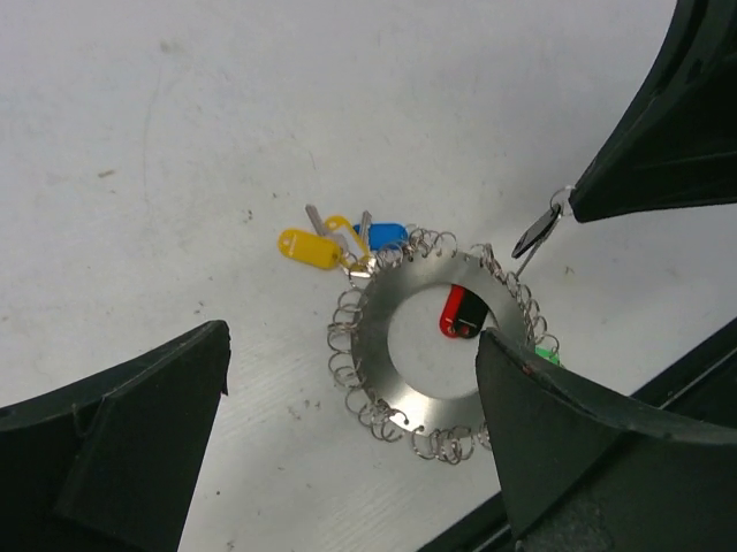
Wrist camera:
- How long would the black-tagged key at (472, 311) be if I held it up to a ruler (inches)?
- 1.3 in
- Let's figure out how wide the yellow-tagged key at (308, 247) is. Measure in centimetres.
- 2.3 cm
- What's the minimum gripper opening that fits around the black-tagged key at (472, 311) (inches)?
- 0.9 in
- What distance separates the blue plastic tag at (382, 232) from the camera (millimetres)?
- 357 mm
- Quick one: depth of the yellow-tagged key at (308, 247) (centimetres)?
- 34.2 cm
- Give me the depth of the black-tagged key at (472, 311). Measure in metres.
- 0.345 m
